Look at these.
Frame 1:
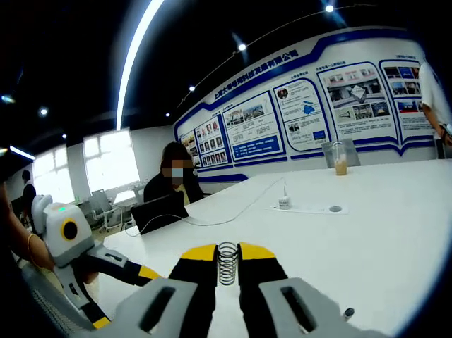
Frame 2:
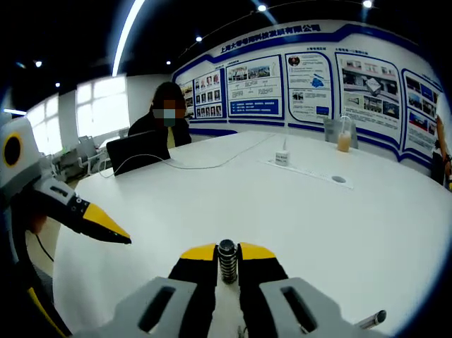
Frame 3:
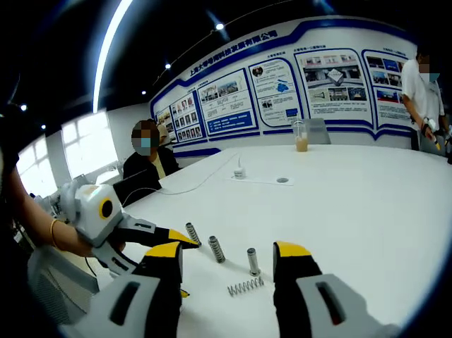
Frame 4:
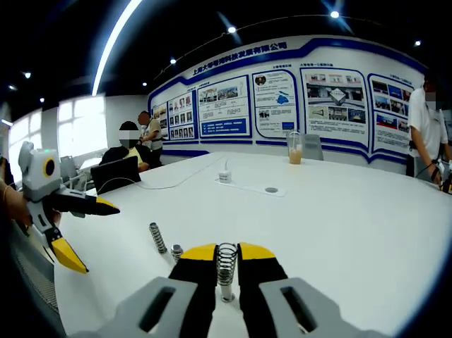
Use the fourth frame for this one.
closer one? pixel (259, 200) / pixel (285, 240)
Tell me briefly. Closer: pixel (285, 240)
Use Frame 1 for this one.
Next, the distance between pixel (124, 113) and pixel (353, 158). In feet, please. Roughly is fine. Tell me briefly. About 16 feet.
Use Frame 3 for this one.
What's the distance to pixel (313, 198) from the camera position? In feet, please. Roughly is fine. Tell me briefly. That's 1 foot.
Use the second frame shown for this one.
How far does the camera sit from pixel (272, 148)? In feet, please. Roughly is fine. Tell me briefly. The camera is 2 feet from pixel (272, 148).
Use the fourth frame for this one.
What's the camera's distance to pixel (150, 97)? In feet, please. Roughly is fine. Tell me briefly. About 13 feet.
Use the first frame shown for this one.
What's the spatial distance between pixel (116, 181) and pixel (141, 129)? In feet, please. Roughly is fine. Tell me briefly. 6 feet
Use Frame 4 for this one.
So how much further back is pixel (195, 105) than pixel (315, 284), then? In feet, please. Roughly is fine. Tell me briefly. 9 feet behind.
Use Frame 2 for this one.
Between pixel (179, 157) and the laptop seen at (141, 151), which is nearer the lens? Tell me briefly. It's the laptop seen at (141, 151).
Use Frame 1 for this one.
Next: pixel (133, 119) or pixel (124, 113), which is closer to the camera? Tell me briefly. pixel (124, 113)
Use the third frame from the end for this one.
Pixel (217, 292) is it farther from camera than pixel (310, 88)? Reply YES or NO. NO
